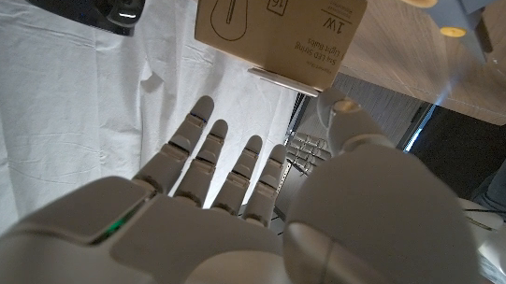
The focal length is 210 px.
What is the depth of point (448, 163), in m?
1.525
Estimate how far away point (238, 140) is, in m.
1.018
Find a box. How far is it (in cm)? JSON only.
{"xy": [281, 28], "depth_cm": 20.1}
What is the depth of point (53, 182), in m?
0.605
